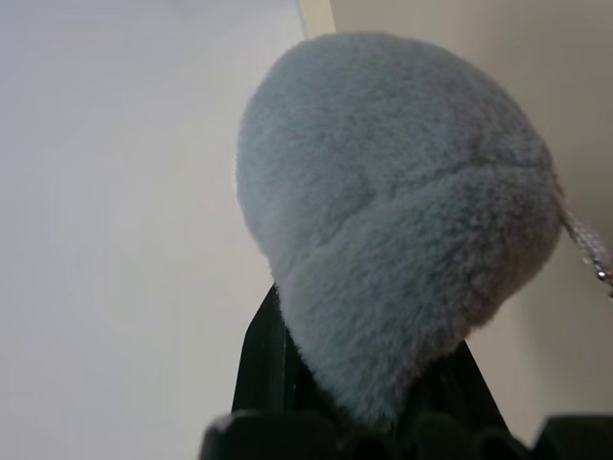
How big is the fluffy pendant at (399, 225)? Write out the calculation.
Physical span ≈ 6.1 cm
Edge pixels: (258, 87), (492, 317)
Apparent span = √((492 - 258)² + (317 - 87)²) = 328 px
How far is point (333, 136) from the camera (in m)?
0.063
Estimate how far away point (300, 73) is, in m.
0.069
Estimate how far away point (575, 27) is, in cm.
12.9
